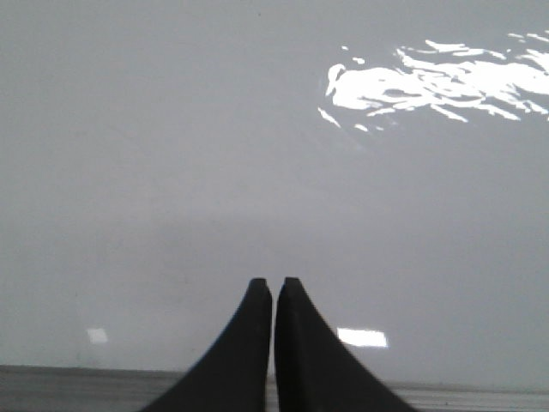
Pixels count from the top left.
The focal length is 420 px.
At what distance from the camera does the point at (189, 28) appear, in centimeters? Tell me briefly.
20.6 cm, roughly.

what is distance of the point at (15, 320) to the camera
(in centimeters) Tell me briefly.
Approximately 18.7 cm.

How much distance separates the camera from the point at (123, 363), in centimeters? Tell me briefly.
Close to 18.1 cm.

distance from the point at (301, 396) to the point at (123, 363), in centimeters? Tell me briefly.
About 14.2 cm.

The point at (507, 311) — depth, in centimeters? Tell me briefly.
It's about 17.1 cm away.

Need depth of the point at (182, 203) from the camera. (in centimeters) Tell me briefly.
Close to 19.1 cm.

